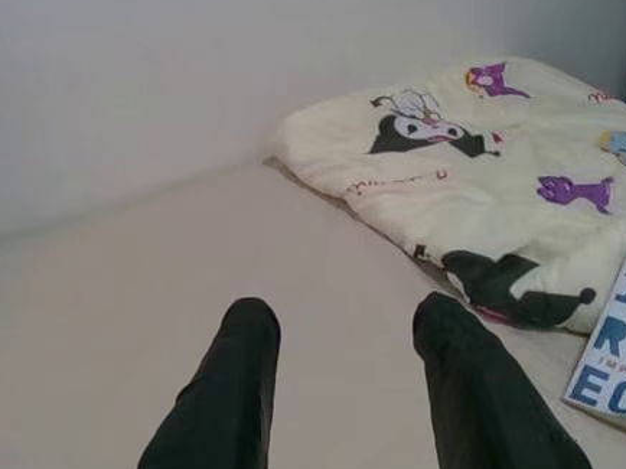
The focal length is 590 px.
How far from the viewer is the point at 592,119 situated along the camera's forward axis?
1069 millimetres

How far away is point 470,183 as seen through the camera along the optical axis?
34.58 inches

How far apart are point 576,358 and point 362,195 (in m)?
0.377

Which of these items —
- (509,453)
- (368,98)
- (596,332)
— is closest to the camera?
(509,453)

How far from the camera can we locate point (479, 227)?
788 mm

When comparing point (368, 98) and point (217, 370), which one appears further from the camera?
point (368, 98)

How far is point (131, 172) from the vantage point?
0.988 metres

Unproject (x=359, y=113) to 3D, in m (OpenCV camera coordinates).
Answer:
(0.083, -0.217, 1.058)

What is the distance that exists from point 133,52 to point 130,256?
1.027 feet

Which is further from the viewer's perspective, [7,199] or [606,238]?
[7,199]

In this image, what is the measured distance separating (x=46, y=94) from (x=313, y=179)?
428 mm

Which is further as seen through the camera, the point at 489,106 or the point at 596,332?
the point at 489,106

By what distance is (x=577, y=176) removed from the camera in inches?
35.32

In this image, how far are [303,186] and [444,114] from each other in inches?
12.07

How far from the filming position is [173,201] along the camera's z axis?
998 millimetres

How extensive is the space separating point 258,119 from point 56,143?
34.6 cm

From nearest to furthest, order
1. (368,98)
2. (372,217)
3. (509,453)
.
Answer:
(509,453) < (372,217) < (368,98)

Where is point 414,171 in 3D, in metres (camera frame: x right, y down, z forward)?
(0.157, -0.098, 0.918)

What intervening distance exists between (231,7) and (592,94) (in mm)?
719

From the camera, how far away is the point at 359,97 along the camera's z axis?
109.7 cm

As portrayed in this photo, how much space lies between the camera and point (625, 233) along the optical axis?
70.6 cm

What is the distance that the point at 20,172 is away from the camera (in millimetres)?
898

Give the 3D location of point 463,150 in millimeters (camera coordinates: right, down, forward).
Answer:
(246, -137, 970)
